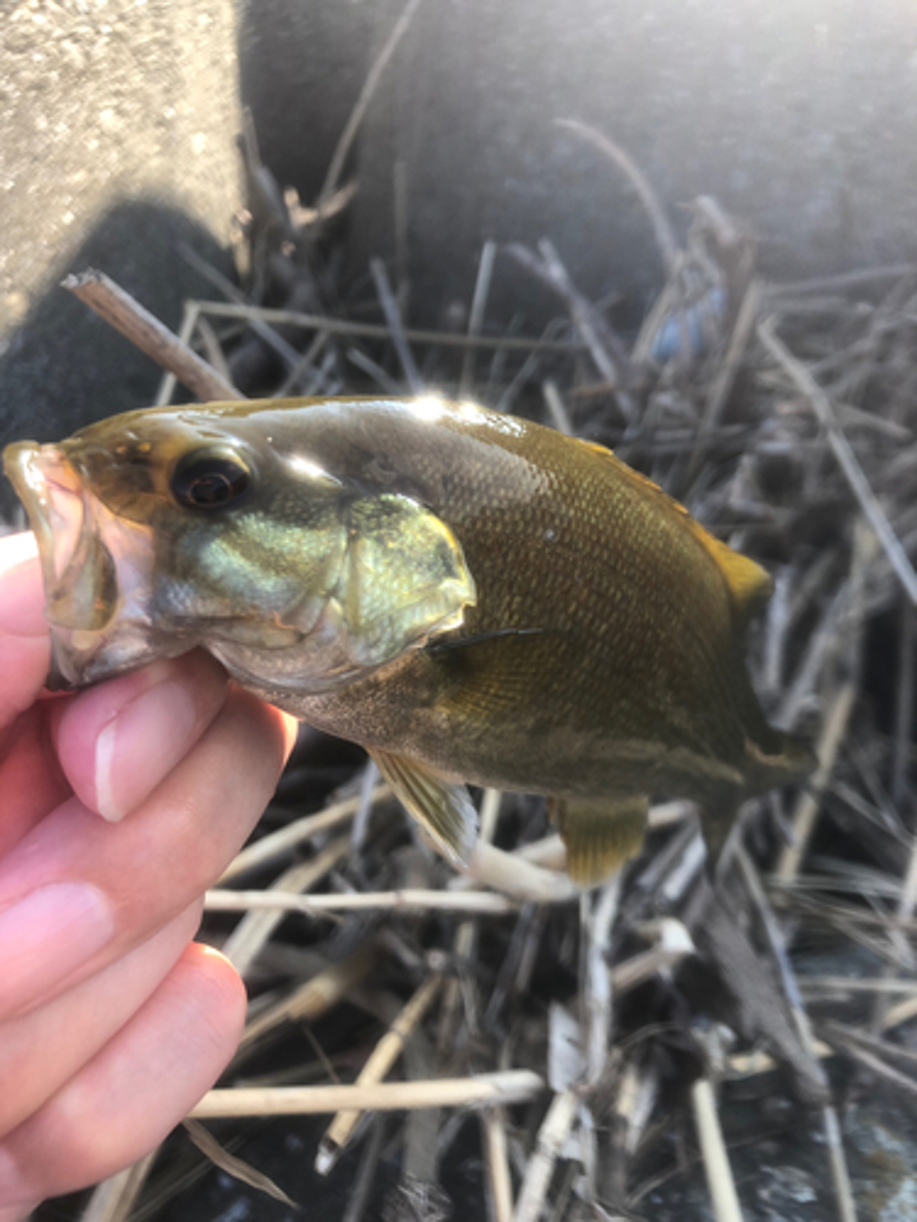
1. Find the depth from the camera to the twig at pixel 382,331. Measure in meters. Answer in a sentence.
From the lens, the twig at pixel 382,331 is about 0.171 metres away.
